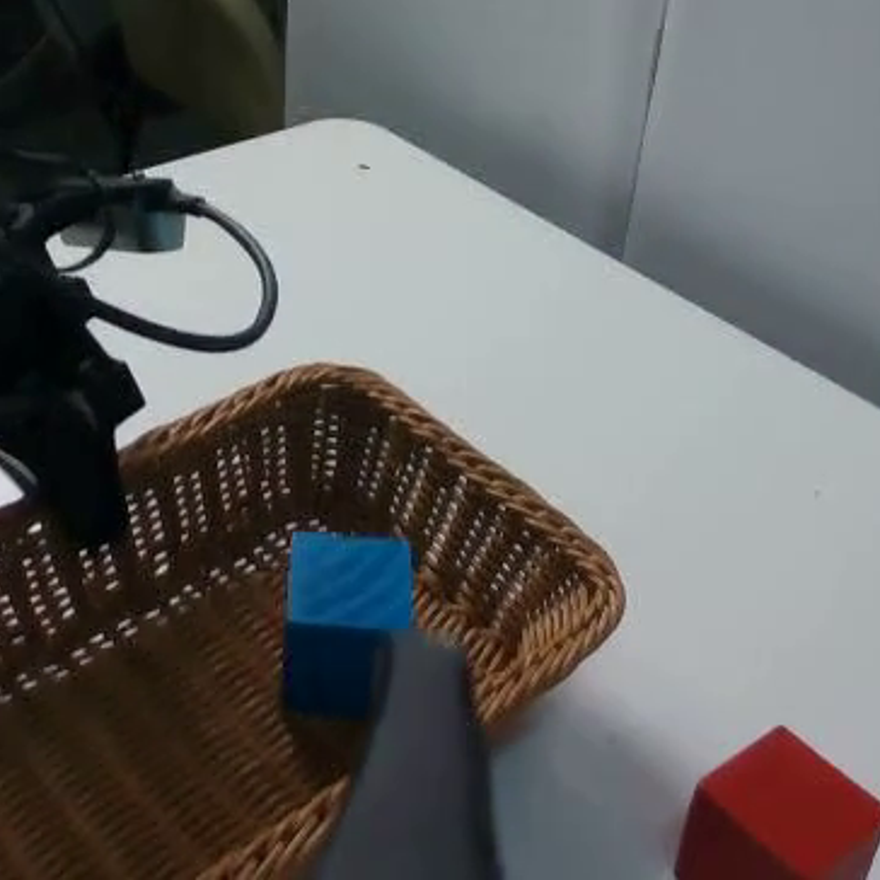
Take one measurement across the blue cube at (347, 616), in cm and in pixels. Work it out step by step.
Actual span ≈ 7.1 cm
Edge pixels: (340, 715), (353, 537)
Span in pixels = √((353 − 340)² + (715 − 537)²) = 178 px
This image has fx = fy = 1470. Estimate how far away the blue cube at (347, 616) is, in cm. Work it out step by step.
Distance = focal length × actual span ÷ span in pixels = 1470 × 7.1 ÷ 178 = 58.6 cm
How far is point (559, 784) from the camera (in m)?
0.591
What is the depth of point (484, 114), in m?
1.104
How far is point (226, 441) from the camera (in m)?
0.665
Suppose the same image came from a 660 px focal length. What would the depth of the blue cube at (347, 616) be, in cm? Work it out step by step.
Distance = focal length × actual span ÷ span in pixels = 660 × 7.1 ÷ 178 = 26.3 cm
